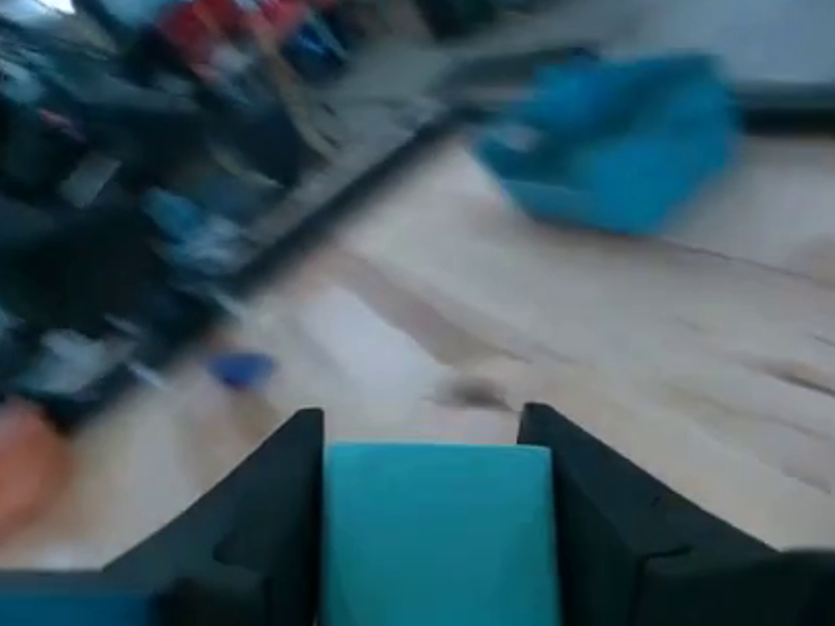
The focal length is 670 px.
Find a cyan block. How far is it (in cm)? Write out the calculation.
Position in the image: (439, 529)
Opposite edges: (323, 568), (554, 568)
Size in the image = 554 − 323 = 231 px
Physical size ≈ 2.7 cm
Distance = focal length × physical size ÷ size in the image = 670 × 2.7 ÷ 231 = 7.8 cm
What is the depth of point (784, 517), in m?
0.225
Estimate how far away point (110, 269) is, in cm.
27.1
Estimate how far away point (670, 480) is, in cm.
26.0
